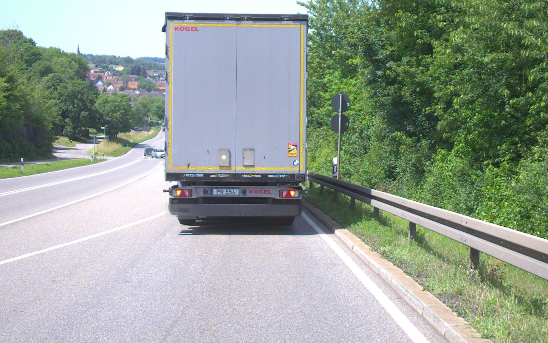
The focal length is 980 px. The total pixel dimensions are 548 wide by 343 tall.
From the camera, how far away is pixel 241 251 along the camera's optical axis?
14841 millimetres

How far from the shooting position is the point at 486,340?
7514 mm

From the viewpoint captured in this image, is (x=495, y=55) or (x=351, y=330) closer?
(x=351, y=330)

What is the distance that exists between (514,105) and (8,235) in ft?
35.0

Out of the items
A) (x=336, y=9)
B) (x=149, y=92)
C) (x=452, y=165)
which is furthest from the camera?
(x=336, y=9)

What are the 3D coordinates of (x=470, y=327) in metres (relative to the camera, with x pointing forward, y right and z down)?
(8.03, 1.63, 1.30)

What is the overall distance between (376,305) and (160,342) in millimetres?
2649

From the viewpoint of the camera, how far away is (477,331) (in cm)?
782

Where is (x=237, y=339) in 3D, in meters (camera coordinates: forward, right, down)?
(7.98, -0.28, 1.39)

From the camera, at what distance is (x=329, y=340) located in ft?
26.2

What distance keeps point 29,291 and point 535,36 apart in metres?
10.2

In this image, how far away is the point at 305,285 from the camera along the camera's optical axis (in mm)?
11188

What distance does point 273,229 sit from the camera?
19.2 meters

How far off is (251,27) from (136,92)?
91.8 inches

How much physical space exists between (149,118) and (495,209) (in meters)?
6.73

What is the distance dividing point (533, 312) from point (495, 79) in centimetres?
1180

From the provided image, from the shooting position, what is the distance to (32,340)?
7.77m

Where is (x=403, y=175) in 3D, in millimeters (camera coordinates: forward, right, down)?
(31033, 4168, 250)

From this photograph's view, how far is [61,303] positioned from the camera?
975cm

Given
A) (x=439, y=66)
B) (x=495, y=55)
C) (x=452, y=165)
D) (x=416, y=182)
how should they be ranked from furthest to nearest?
(x=416, y=182) > (x=439, y=66) > (x=452, y=165) > (x=495, y=55)

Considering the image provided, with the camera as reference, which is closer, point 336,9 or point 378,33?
point 378,33

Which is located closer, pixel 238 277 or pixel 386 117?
pixel 238 277

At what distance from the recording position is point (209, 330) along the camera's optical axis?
8.37 meters
